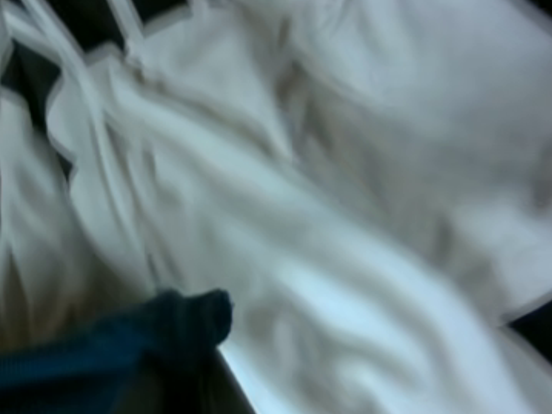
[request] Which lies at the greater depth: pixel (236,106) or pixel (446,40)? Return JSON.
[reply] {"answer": "pixel (446,40)"}
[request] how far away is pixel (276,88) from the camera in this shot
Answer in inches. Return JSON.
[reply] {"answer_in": 7.4}
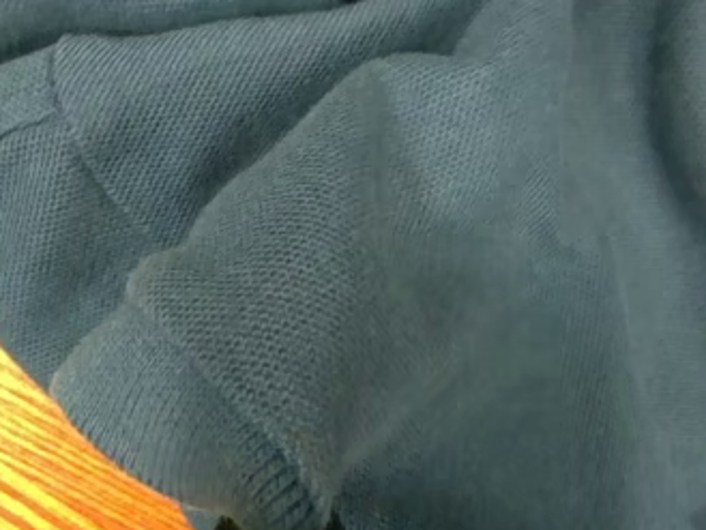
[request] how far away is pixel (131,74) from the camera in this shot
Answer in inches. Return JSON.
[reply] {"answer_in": 4.9}
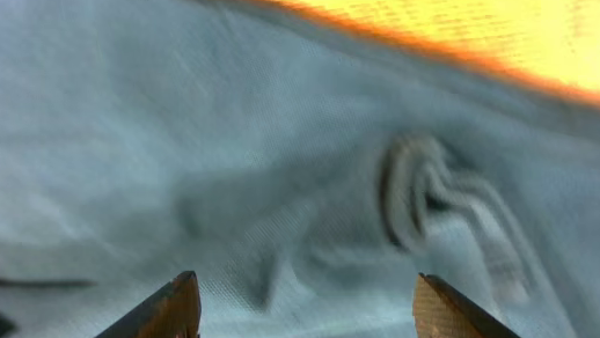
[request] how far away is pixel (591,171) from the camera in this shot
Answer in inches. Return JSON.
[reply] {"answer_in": 4.5}
